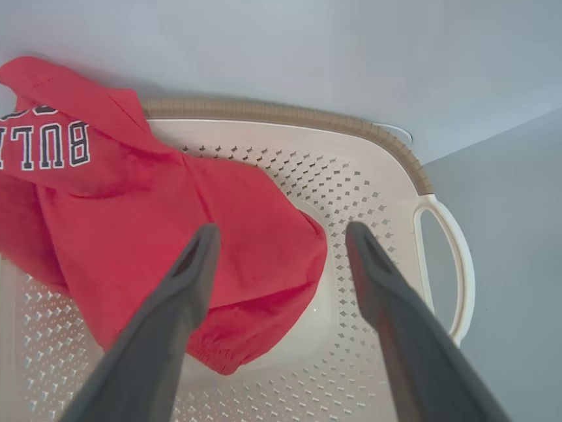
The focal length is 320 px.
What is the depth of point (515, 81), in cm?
19.0
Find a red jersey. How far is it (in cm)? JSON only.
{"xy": [126, 226], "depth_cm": 21.0}
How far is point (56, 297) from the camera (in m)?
0.244
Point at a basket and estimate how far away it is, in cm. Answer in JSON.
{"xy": [321, 123], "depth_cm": 23.9}
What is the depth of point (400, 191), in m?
0.259
